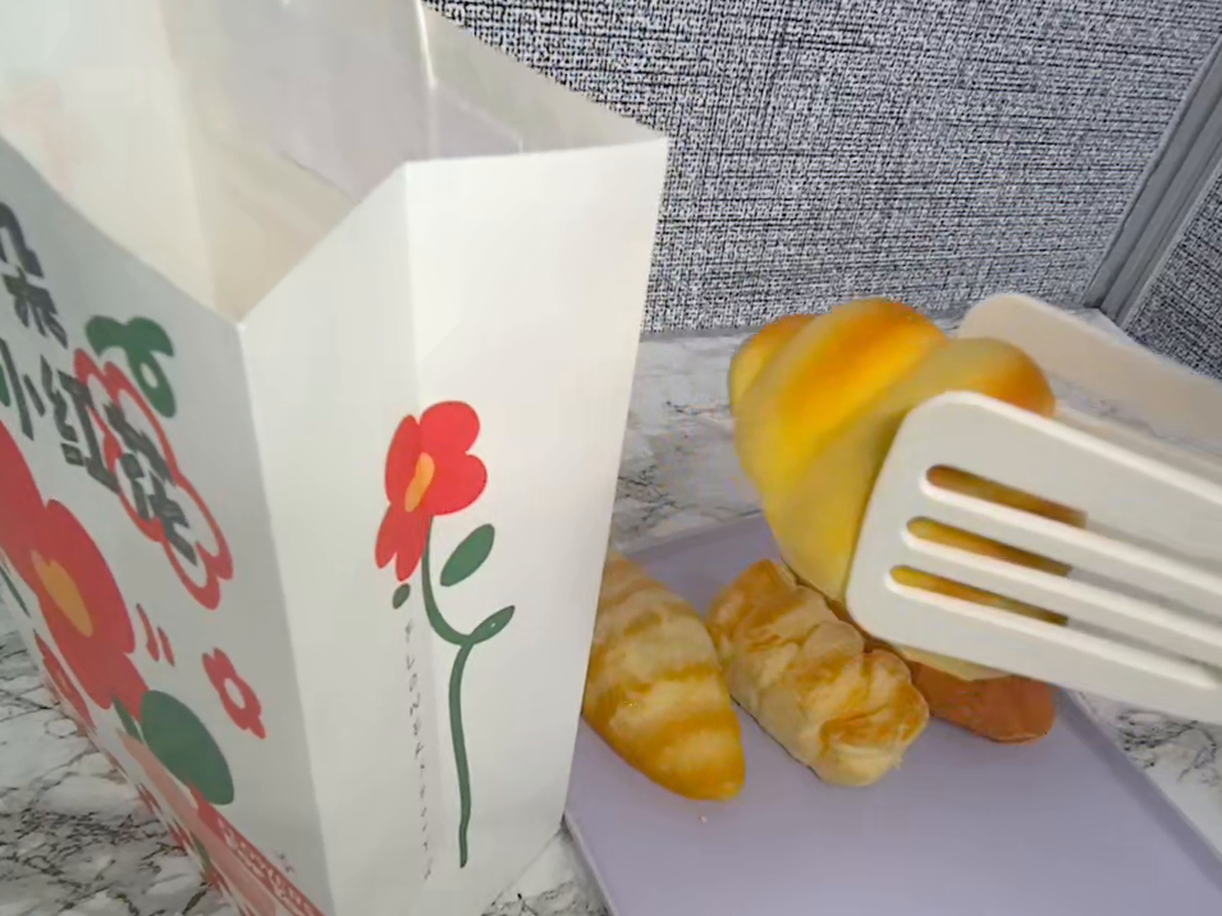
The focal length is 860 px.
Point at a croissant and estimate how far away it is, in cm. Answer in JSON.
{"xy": [827, 695], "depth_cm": 38.2}
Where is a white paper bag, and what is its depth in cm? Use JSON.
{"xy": [213, 466], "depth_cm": 13.7}
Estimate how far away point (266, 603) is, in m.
0.152
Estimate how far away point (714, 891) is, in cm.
35.5
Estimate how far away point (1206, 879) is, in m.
0.393
